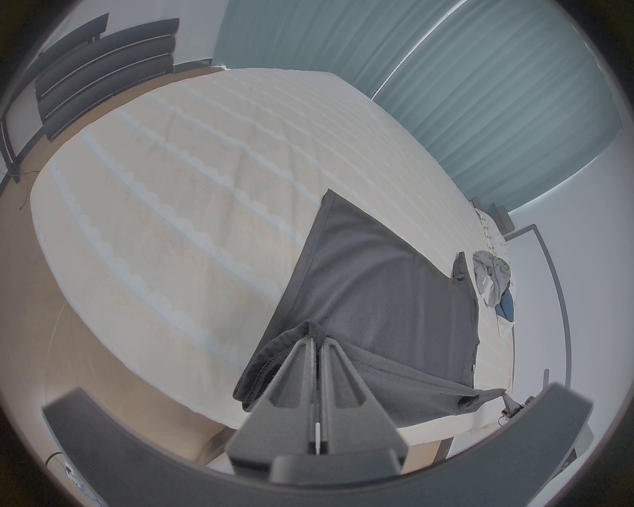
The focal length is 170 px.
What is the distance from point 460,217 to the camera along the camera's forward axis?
2.255ft

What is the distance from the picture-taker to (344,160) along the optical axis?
1.130 feet

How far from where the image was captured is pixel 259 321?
6.38 inches

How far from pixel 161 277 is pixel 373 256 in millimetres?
273

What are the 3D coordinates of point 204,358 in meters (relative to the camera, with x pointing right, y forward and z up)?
(-0.100, 0.121, -0.094)

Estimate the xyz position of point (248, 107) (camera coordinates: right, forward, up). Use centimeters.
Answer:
(-14.4, 28.3, 31.1)

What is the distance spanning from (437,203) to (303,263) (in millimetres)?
622

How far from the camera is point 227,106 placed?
0.848 feet

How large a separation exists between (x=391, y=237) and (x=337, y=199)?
0.122m

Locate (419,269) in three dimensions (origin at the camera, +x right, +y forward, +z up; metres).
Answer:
(0.210, 0.315, -0.033)

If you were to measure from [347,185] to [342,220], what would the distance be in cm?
9.8

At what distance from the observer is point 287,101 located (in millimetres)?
358

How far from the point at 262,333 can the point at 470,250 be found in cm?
85.3

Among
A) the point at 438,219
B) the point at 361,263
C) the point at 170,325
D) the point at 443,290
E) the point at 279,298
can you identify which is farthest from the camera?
the point at 438,219

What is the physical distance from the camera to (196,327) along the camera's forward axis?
130 millimetres

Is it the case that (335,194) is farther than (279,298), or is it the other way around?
(335,194)

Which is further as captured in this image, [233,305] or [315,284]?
[315,284]

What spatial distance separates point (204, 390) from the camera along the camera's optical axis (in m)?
0.108

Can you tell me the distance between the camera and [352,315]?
20.8cm

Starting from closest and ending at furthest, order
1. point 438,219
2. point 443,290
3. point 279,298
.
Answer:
point 279,298 → point 443,290 → point 438,219

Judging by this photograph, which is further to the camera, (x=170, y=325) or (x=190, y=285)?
(x=190, y=285)

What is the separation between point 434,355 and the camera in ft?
0.840

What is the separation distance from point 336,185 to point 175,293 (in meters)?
0.286
